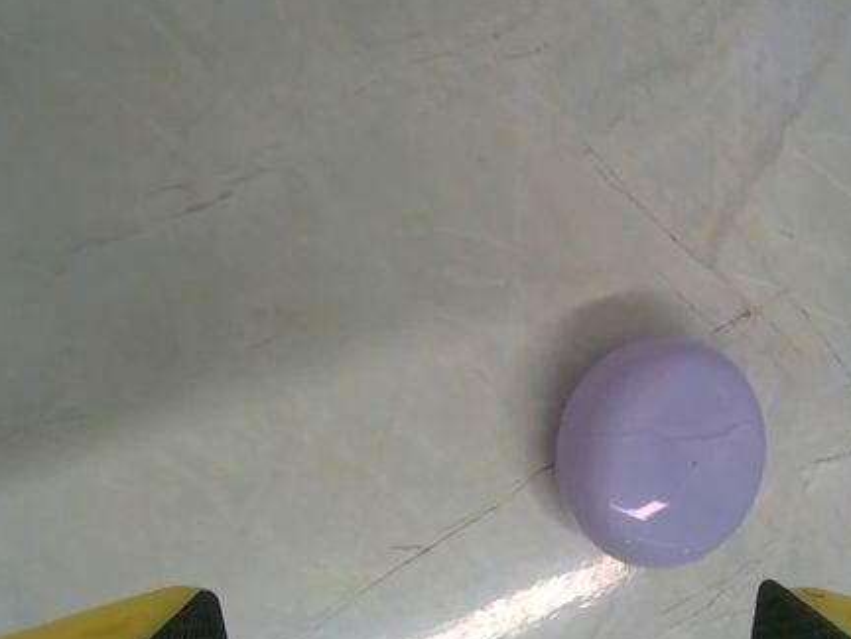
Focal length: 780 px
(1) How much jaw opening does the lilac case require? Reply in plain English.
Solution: The real-world width of the lilac case is close to 4.7 cm.
